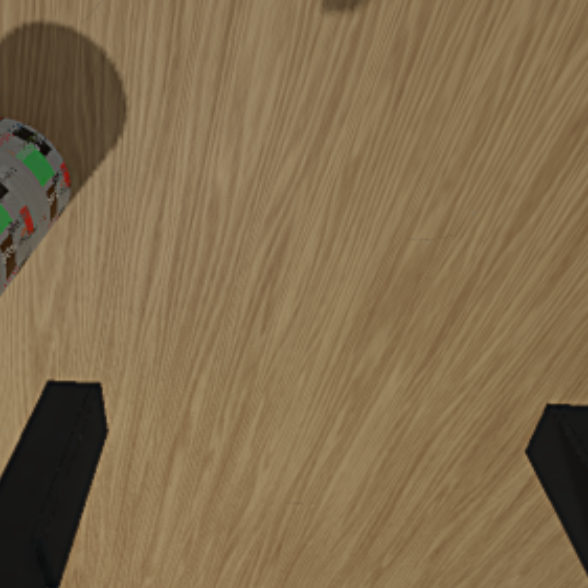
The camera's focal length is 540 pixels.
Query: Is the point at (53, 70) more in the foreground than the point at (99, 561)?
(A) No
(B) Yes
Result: B
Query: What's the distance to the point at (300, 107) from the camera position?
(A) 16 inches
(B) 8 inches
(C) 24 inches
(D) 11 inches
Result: D
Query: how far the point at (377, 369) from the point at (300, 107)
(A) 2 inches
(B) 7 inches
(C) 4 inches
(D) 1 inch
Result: B
